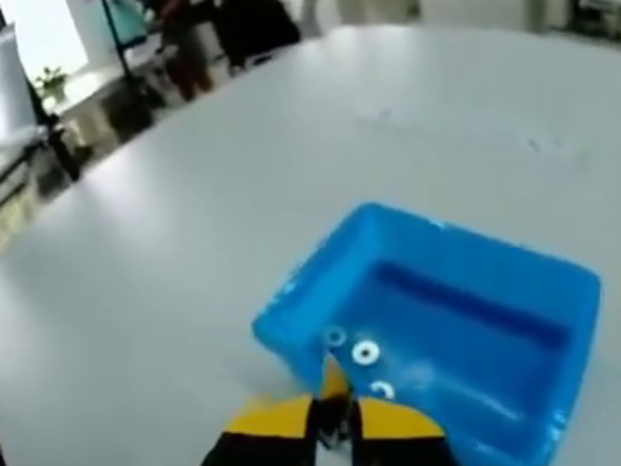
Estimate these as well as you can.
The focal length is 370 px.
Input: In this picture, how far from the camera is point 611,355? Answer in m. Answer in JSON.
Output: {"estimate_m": 0.166}
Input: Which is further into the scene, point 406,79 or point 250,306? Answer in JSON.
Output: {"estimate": "point 406,79"}
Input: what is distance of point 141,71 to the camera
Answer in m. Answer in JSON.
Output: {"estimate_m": 1.717}
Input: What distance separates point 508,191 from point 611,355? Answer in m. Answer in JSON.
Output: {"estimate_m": 0.181}
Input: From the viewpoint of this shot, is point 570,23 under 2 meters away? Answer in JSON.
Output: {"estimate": false}
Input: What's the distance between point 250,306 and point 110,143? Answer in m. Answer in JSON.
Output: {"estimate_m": 2.630}
